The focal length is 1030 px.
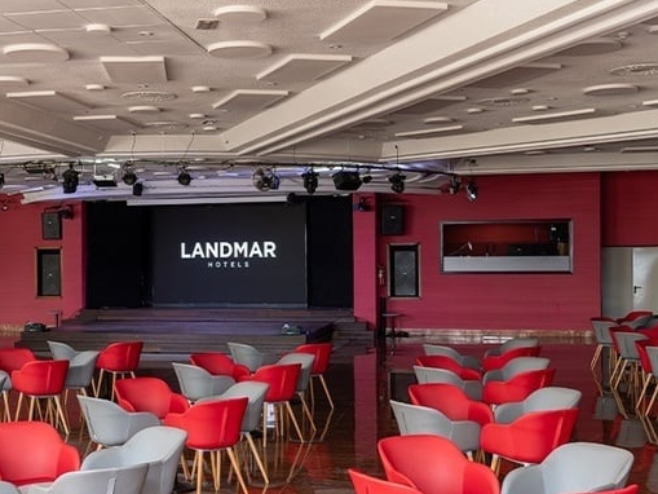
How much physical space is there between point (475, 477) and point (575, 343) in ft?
52.5

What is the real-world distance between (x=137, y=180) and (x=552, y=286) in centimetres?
885

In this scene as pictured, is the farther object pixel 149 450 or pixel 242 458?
pixel 242 458

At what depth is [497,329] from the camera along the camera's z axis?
22.2 meters

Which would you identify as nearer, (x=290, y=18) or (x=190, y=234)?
(x=290, y=18)

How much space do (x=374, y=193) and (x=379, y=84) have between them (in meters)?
12.6

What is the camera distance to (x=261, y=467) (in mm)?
8440

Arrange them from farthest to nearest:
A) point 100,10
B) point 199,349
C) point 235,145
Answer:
point 199,349 > point 235,145 > point 100,10

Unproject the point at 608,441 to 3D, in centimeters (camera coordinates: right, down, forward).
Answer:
(276, 195, 1067)

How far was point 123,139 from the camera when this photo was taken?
635 inches

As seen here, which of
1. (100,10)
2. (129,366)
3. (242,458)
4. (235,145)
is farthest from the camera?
(235,145)

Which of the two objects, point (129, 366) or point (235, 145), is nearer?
point (129, 366)

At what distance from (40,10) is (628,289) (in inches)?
683

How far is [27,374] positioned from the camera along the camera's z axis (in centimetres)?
1008

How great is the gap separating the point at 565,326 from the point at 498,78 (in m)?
11.7

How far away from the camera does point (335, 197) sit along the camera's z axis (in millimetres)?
23298

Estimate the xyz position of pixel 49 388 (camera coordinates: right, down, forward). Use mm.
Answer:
(-2821, 1436, 10168)

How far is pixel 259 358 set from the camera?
1165 cm

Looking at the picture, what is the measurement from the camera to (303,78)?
10727 millimetres

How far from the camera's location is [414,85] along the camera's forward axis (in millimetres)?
9248

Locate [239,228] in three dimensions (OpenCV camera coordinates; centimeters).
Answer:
(-213, -45, 2451)

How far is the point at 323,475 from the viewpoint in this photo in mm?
8869

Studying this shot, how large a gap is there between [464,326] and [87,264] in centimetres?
846
